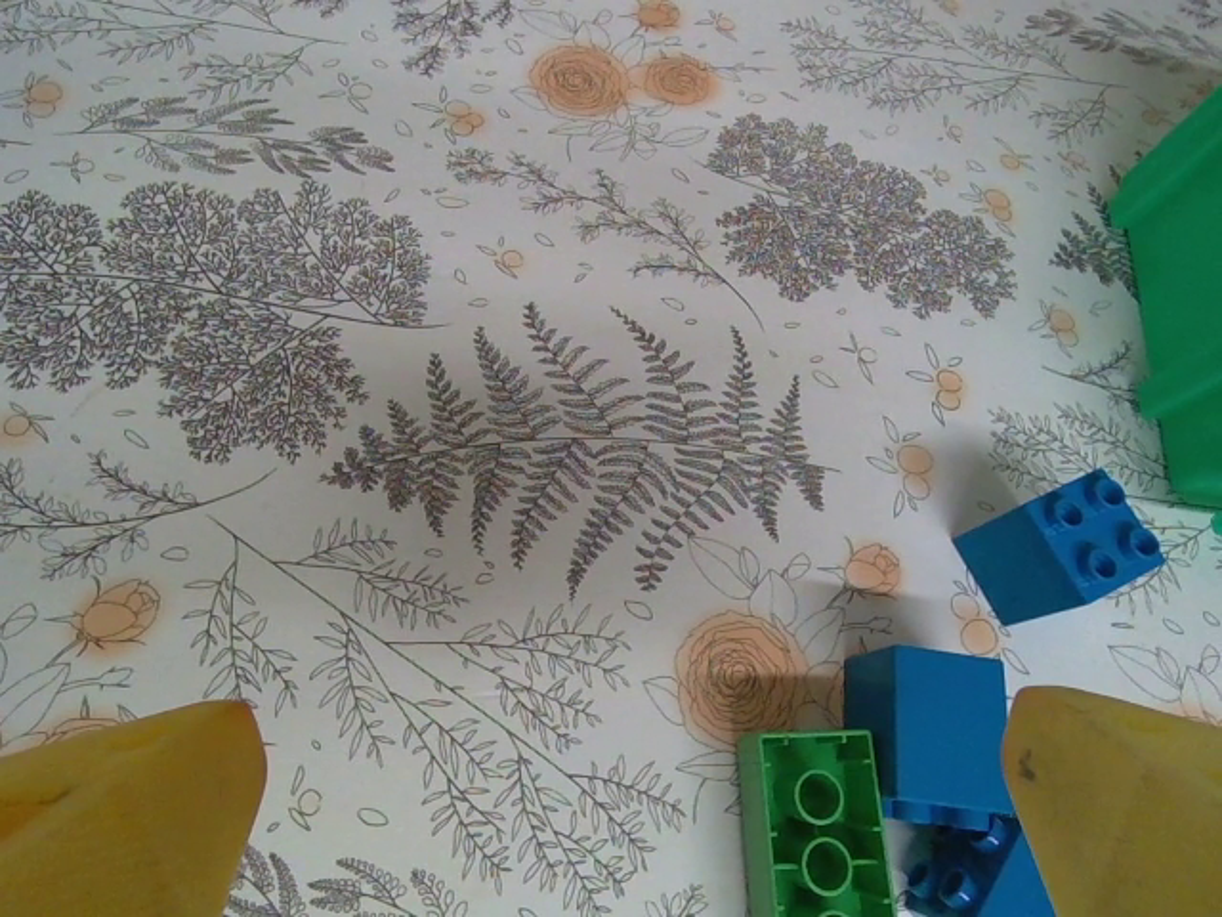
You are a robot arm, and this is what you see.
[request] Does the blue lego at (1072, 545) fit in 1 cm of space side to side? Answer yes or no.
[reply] no
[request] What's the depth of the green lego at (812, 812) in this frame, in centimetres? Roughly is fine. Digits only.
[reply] 19
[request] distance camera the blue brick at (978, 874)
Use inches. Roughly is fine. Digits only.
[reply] 7
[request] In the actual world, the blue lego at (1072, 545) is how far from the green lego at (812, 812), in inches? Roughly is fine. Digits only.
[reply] 4
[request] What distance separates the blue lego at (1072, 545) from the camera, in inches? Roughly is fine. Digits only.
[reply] 8
